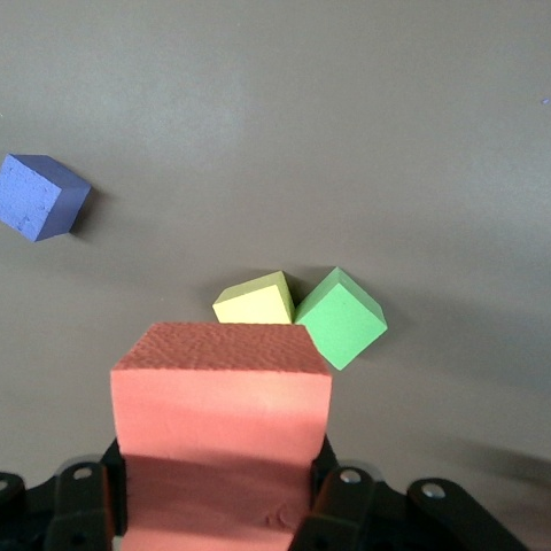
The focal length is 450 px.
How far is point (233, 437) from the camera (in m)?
0.121
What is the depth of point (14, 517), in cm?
10.4
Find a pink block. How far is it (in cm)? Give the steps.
Pixel: (220, 404)
Opposite edges: (117, 437), (323, 437)
Size in pixels = 323 - 117 = 206 px
Real size ≈ 5.7 cm
Depth = focal length × real size / size in pixels = 450 × 5.7 / 206 = 12.5 cm
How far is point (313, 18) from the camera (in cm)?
39.5
